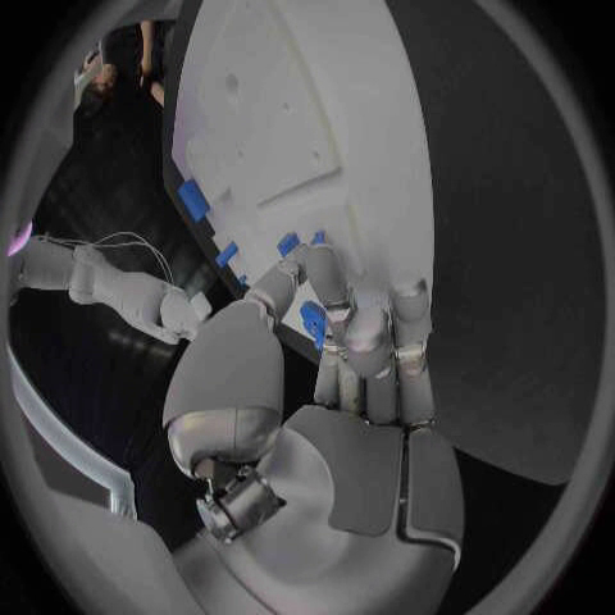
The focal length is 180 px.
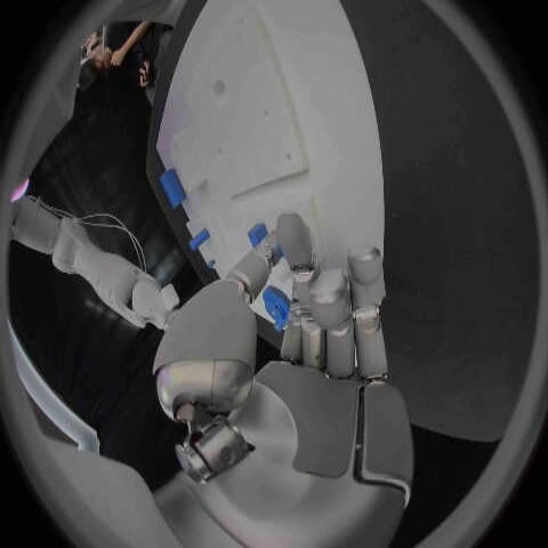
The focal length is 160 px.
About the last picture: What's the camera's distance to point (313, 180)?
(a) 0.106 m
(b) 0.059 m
(a) 0.106 m
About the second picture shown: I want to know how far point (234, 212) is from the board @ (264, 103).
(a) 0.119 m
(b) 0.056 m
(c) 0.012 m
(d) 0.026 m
(a) 0.119 m
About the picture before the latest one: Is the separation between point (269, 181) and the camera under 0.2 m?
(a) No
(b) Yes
(b) Yes
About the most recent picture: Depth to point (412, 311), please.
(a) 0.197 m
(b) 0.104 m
(b) 0.104 m
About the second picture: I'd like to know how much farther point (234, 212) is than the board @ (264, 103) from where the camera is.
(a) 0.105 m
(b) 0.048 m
(a) 0.105 m
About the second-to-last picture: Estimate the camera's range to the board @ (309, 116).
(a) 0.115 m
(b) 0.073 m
(b) 0.073 m
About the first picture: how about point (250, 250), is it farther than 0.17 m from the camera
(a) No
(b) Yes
(b) Yes
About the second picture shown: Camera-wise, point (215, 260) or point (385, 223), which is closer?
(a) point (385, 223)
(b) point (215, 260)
(a) point (385, 223)
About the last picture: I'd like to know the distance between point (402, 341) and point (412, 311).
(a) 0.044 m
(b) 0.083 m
(a) 0.044 m
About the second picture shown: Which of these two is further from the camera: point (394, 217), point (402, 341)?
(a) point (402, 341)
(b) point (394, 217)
(a) point (402, 341)
